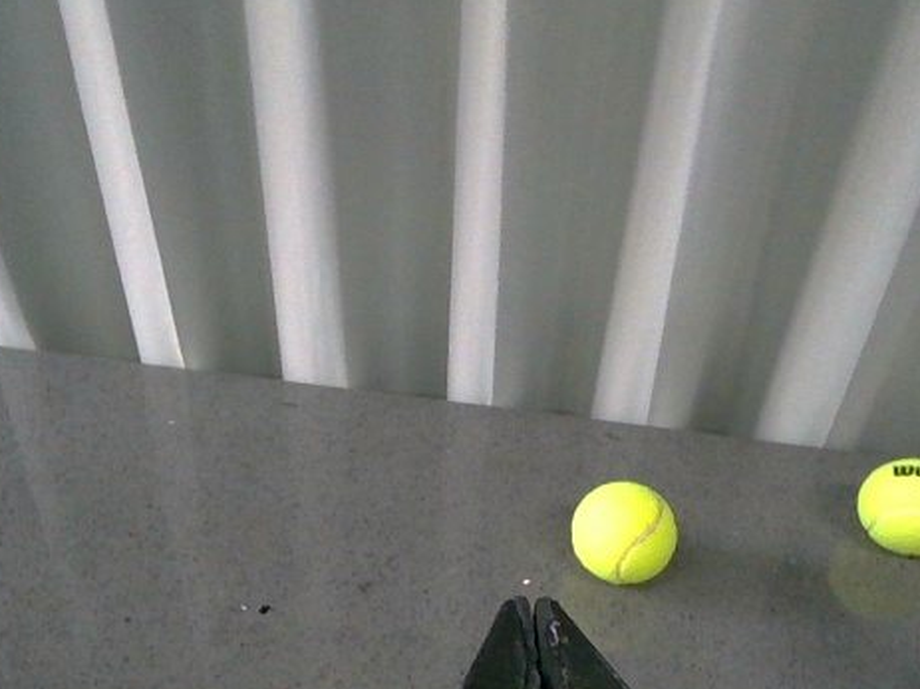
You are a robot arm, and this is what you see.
1. Any idea how wide the tennis ball seen at x=620, y=523 is (cm)?
Looks like 6.6 cm.
2. depth of the tennis ball seen at x=620, y=523
[cm]
That's 49.4 cm.
